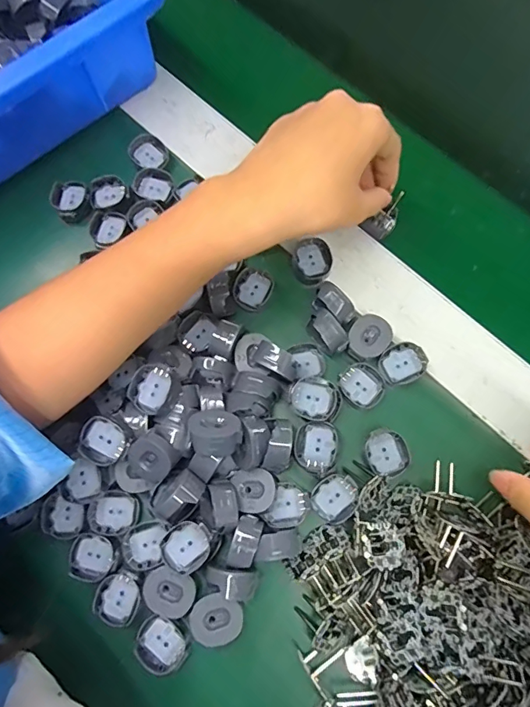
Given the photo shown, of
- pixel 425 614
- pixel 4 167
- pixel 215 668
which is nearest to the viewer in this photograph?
pixel 425 614

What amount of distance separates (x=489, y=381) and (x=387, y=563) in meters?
0.129

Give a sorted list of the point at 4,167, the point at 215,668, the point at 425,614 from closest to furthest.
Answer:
the point at 425,614 → the point at 215,668 → the point at 4,167

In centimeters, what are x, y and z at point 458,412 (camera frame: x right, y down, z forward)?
(12.0, 3.6, 28.2)

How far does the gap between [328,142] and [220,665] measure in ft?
0.938

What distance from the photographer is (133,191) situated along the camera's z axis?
323 mm

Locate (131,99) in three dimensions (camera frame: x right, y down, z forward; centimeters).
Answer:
(-10.3, -19.6, 35.1)

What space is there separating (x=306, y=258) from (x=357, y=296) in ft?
0.141

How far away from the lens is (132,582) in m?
0.259

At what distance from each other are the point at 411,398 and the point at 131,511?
0.606ft

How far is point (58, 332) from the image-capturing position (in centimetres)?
22.4

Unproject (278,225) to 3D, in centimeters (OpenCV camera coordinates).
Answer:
(0.7, -6.5, 22.9)

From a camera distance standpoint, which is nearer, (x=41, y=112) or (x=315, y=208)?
(x=315, y=208)

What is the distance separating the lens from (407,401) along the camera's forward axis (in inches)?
11.31

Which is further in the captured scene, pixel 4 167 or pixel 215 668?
pixel 4 167

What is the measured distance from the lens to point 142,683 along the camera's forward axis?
0.259 metres

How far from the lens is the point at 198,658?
0.834 ft

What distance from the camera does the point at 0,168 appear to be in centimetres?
32.3

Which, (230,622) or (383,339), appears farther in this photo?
(383,339)

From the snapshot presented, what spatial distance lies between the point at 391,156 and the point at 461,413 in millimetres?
166

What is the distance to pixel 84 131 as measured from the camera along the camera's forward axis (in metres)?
0.342

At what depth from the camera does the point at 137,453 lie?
0.816 ft

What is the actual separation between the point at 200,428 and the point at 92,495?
3.09 inches
